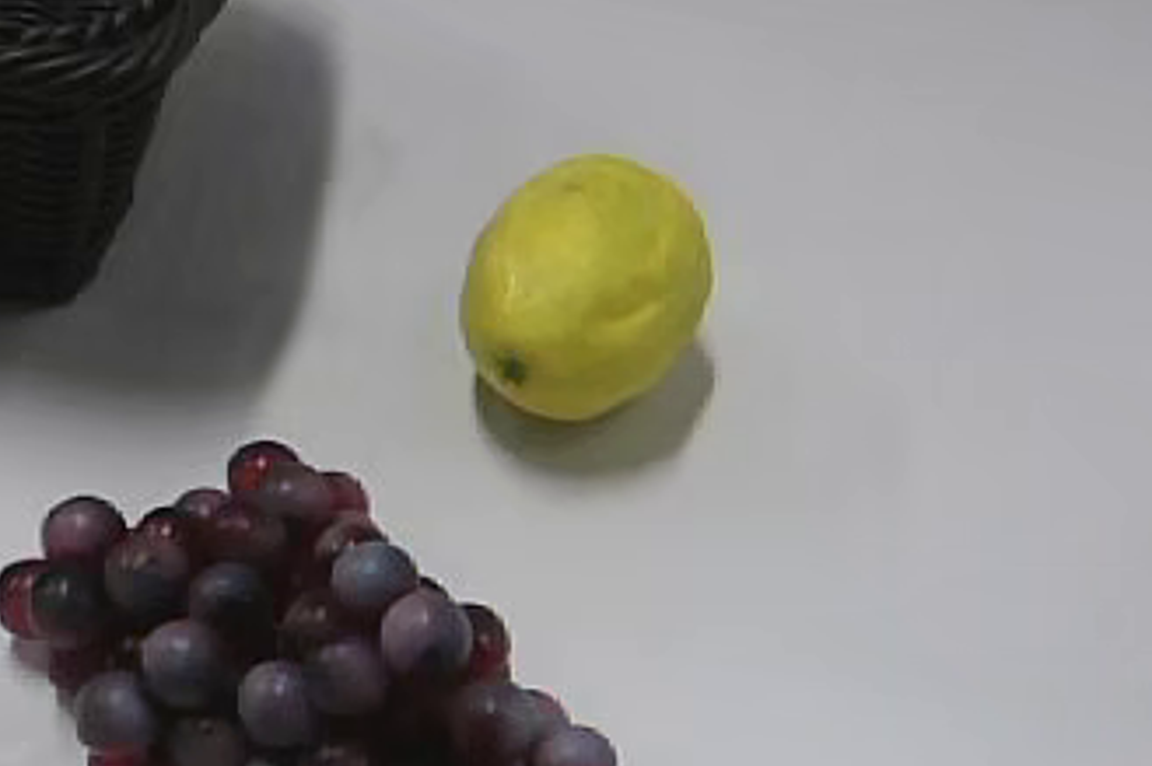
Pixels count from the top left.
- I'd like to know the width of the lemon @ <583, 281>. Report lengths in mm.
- 57 millimeters
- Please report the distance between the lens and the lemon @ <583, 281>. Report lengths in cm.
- 41 centimeters
